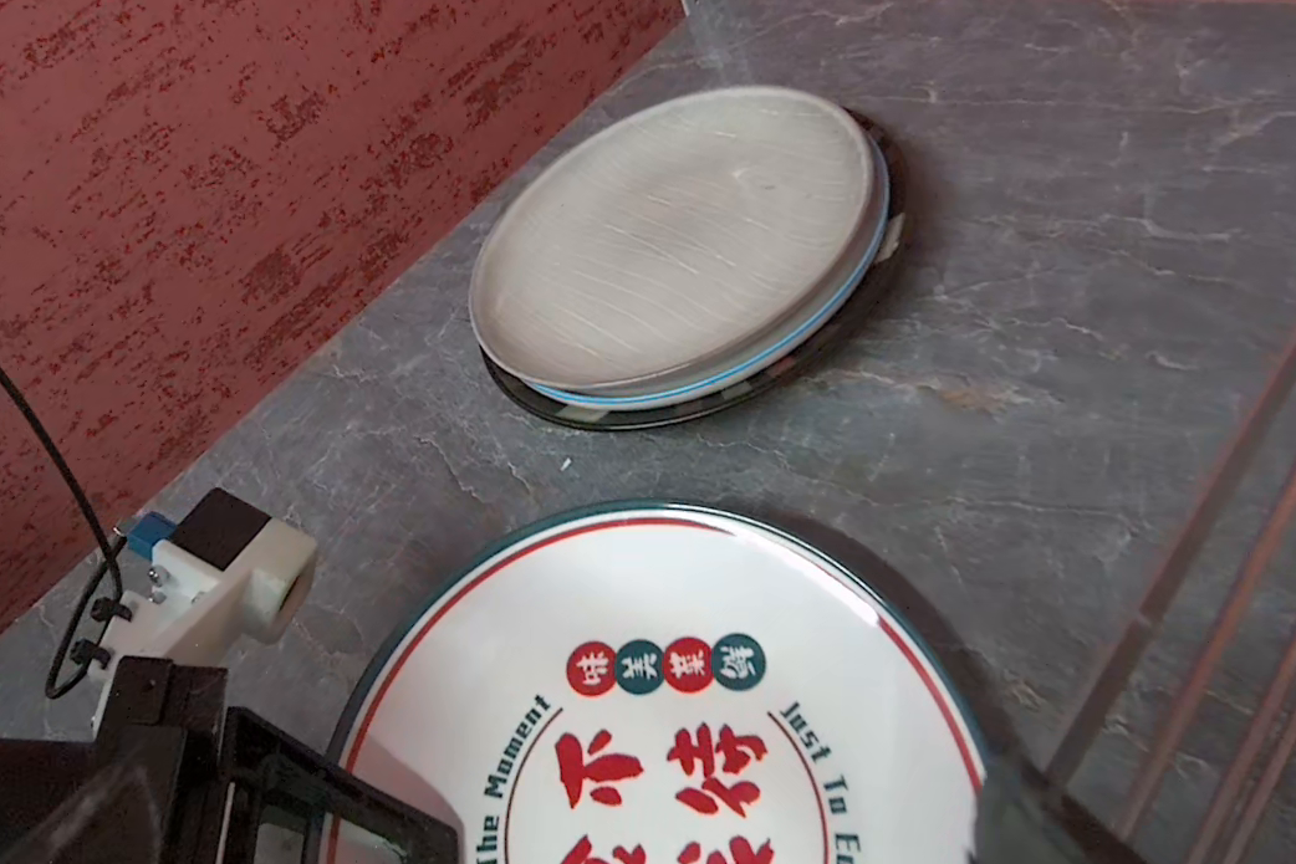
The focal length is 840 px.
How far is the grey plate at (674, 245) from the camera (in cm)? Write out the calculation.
Physical size ≈ 20.0 cm
Edge pixels: (495, 363), (872, 135)
Apparent size = √((872 - 495)² + (363 - 135)²) = 441 px
Depth = focal length × physical size / apparent size = 840 × 20.0 / 441 = 38.1 cm
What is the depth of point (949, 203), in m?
0.398
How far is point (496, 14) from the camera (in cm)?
62.6
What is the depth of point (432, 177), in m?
0.636
